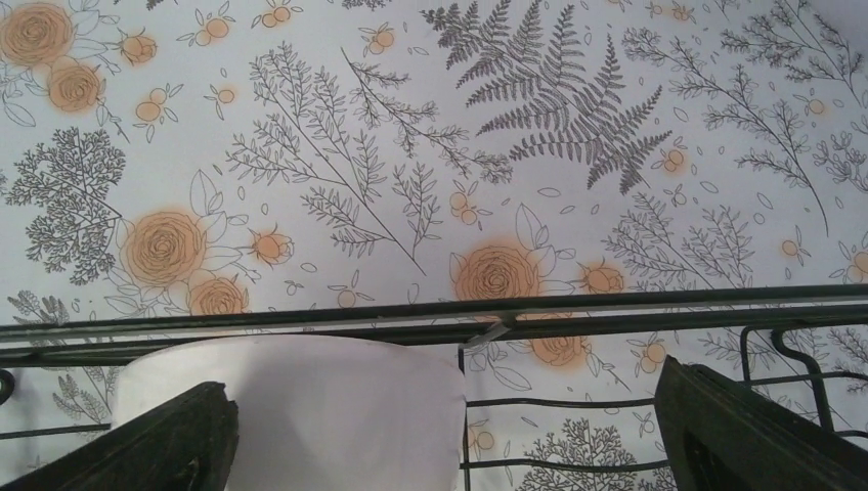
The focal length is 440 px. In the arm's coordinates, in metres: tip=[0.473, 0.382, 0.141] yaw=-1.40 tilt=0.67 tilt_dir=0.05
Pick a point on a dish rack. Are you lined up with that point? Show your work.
Dish rack: pixel (782, 309)
Where the gripper would land if it went straight down: (437, 393)
Error right in the picture ≈ 0.190 m
Error up in the picture ≈ 0.031 m
Picture right, in the arm's axes = (cos(yaw), sin(yaw)) = (cos(-1.40), sin(-1.40)) = (0.170, -0.985)
Picture up, in the arm's axes = (-sin(yaw), cos(yaw)) = (0.985, 0.170)
Move = error right × picture right + error up × picture up = 0.190 × (0.170, -0.985) + 0.031 × (0.985, 0.170) = (0.063, -0.182) m
Goal = tip + move = (0.473, 0.382) + (0.063, -0.182) = (0.536, 0.200) m
Length of the move = √(0.063² + (-0.182)²) = 0.193 m
Lined up (within 0.02 m)? 0.193 ≥ 0.02, so no
